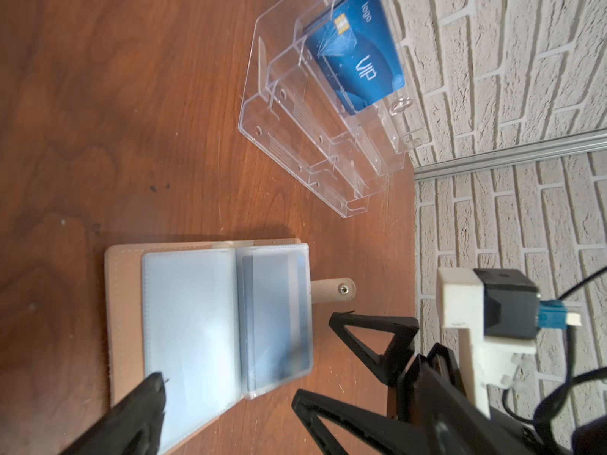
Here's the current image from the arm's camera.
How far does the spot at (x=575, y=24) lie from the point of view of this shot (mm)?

440

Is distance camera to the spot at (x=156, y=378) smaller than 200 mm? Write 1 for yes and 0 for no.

1

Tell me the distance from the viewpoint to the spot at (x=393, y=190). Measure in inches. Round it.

23

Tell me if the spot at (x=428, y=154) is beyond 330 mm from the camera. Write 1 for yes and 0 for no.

1

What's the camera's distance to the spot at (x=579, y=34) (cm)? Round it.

45

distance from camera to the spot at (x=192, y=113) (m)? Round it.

0.17

